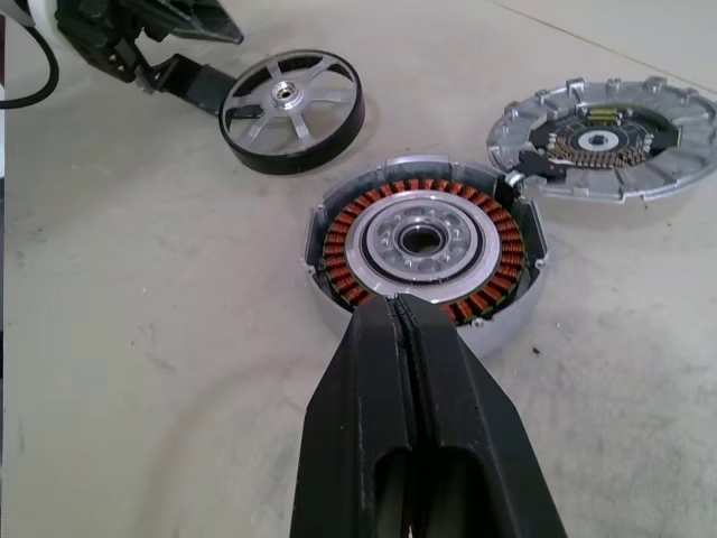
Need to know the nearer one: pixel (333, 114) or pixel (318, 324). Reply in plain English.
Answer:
Looks like pixel (318, 324).
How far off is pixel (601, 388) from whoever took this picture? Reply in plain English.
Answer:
0.144 metres, roughly.
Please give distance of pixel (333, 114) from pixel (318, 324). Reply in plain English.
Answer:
About 0.135 metres.
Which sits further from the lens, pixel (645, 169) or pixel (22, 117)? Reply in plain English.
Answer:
Looks like pixel (22, 117).
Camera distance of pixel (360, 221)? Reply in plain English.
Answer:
I'd estimate 0.178 metres.
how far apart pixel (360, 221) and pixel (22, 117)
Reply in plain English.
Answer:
I'd say 0.259 metres.
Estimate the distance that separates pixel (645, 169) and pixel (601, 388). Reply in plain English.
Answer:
About 0.081 metres.
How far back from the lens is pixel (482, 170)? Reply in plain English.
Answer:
0.184 metres, roughly.
